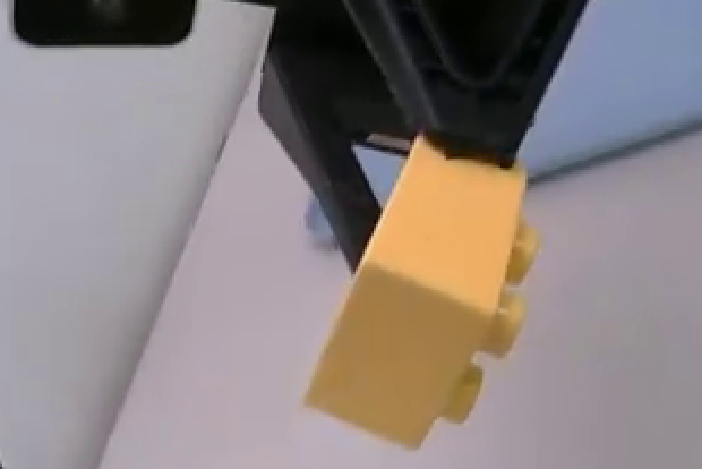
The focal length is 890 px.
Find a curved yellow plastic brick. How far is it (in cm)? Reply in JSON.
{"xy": [433, 304], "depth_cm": 11.4}
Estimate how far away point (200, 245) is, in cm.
72.9
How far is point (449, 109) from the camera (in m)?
0.14
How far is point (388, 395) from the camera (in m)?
0.12
